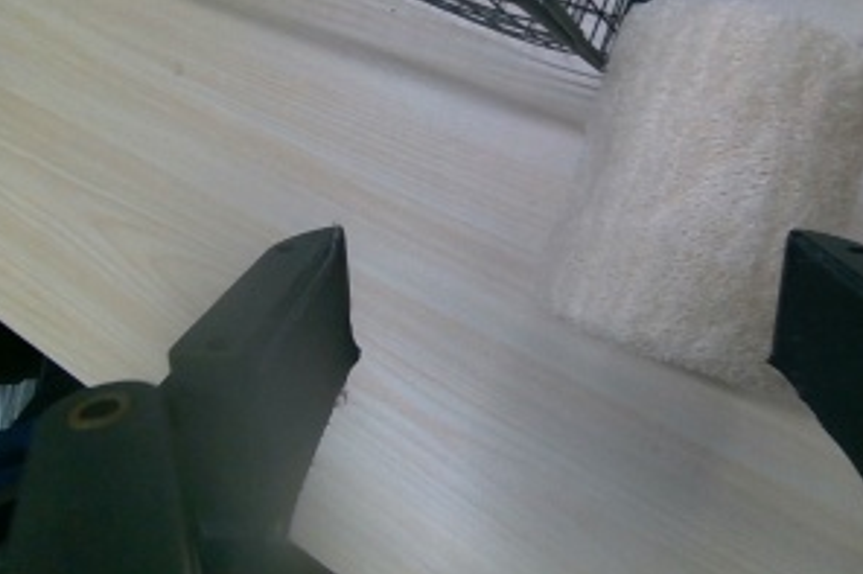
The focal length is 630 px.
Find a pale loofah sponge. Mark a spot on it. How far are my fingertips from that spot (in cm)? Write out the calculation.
Where the fingertips would meet: pixel (556, 275), depth: about 11.2 cm
Pale loofah sponge: pixel (733, 123), depth: about 12.7 cm
Ahead = object depth - fingertip depth = 12.7 - 11.2 = 1.5 cm
Right of the fingertips: about 3.7 cm
Down from the fingertips: about -2.9 cm
Distance = sqrt(ahead^2 + right^2 + down^2) = sqrt(1.5^2 + 3.7^2 + (-2.9)^2) = 4.9 cm
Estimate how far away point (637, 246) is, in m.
0.136
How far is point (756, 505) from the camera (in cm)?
17.9
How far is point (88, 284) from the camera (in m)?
0.288
